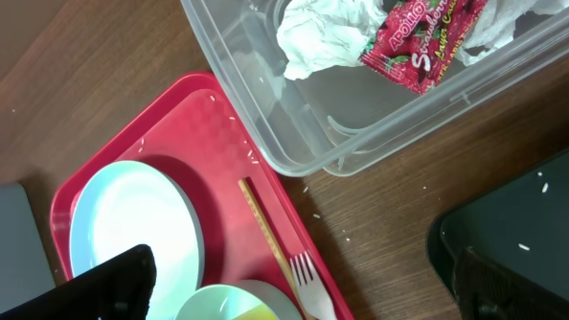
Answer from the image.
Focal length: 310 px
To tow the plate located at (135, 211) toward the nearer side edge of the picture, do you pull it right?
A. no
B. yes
A.
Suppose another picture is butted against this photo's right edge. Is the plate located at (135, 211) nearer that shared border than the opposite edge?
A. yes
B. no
B.
